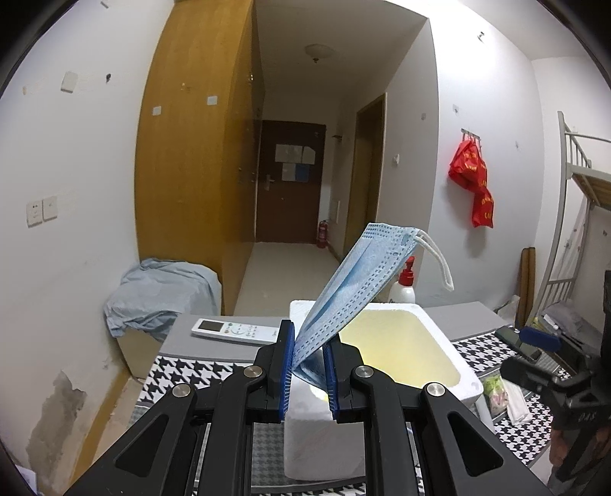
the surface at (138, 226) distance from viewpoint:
118.6 centimetres
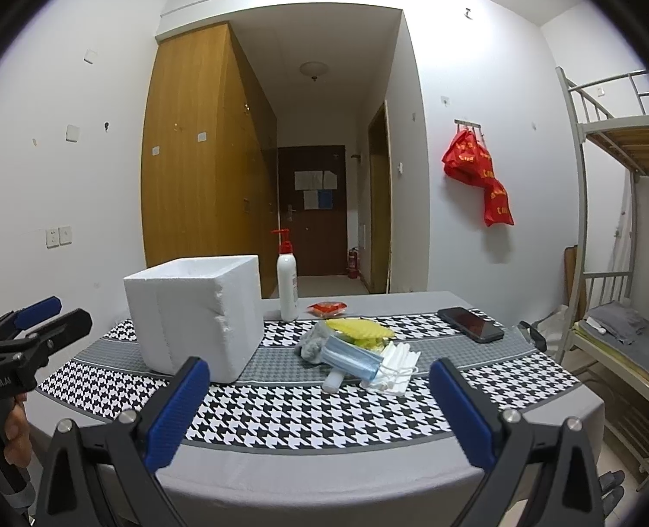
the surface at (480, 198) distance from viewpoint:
141.5 centimetres
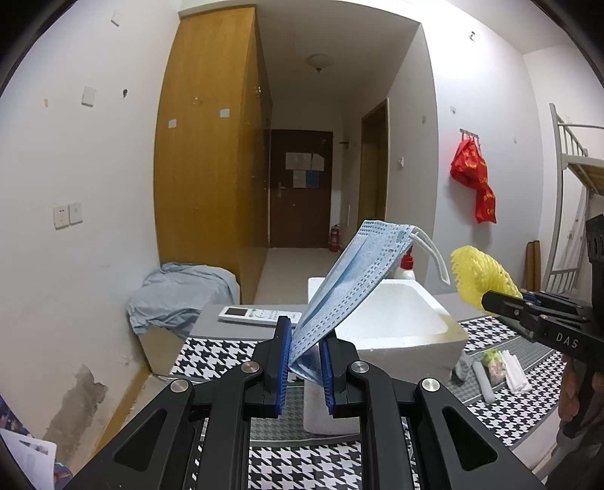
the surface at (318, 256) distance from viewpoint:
365.5 centimetres
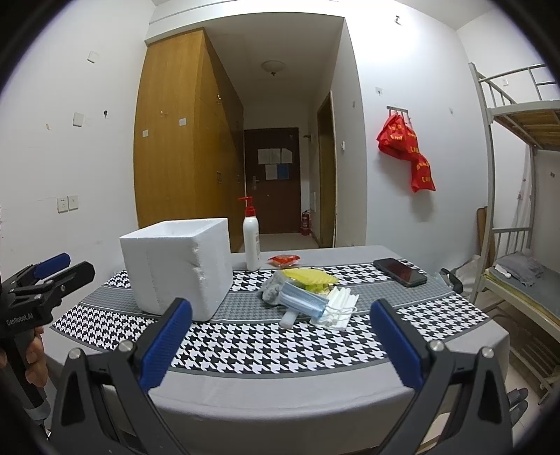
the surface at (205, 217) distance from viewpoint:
175.9 centimetres
